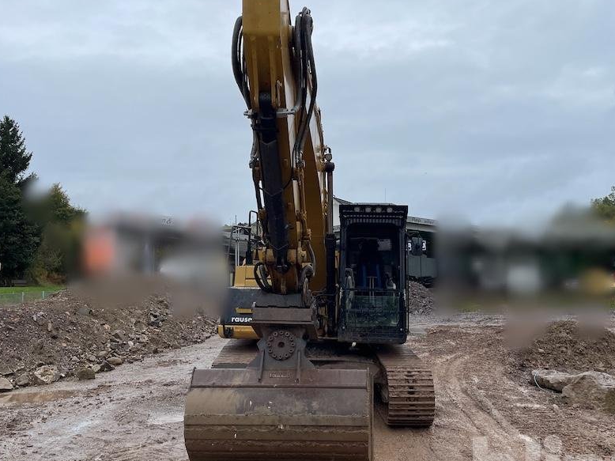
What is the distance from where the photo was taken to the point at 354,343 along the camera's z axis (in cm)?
1123

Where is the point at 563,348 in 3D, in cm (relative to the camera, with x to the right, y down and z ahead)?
(649, 299, 1659)

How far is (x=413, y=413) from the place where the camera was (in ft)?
29.3

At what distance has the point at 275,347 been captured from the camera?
663 centimetres

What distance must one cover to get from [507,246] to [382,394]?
1000 centimetres

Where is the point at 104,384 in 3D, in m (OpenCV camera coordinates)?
(-4.65, 3.53, 15.21)

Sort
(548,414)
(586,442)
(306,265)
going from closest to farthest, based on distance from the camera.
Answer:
1. (306,265)
2. (586,442)
3. (548,414)

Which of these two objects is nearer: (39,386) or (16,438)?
(16,438)

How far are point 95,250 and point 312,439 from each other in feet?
31.0

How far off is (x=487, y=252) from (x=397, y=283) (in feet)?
32.6

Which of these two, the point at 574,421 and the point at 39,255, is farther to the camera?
the point at 39,255

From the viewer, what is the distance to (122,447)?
9074 mm

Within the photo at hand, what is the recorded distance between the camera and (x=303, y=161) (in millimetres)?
7287

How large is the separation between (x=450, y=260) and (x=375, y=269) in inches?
392

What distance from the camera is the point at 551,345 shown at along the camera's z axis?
16814mm

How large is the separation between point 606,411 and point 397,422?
402 cm

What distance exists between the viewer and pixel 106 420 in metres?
11.1

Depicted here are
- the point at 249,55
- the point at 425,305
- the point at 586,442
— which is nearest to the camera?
the point at 249,55

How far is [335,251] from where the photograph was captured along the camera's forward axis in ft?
31.6

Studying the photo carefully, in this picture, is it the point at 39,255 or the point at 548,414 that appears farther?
the point at 39,255

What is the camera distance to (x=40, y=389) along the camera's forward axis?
14.8 metres

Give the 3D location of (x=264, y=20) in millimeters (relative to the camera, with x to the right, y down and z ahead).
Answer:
(-360, -1755, 5480)

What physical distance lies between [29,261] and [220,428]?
17.1m
